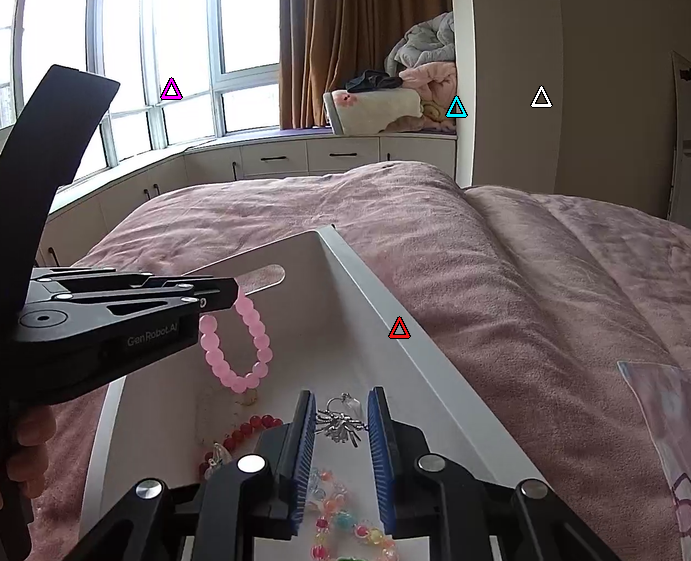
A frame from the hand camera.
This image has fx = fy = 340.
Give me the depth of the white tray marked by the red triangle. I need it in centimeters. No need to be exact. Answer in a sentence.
The camera's distance to the white tray marked by the red triangle comes out to 16 cm.
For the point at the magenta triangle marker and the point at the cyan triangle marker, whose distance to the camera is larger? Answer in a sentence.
Seen from the camera, of the point at the magenta triangle marker and the point at the cyan triangle marker the further one is the point at the magenta triangle marker.
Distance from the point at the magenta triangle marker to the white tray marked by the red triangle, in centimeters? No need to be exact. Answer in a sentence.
Measured point to point, the white tray marked by the red triangle and the point at the magenta triangle marker are 276 cm apart.
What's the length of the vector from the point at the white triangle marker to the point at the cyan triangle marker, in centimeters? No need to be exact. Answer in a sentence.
The straight-line distance between the point at the white triangle marker and the point at the cyan triangle marker is 49 cm.
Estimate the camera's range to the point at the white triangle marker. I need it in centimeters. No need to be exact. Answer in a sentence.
The point at the white triangle marker appears at a camera distance of 104 cm.
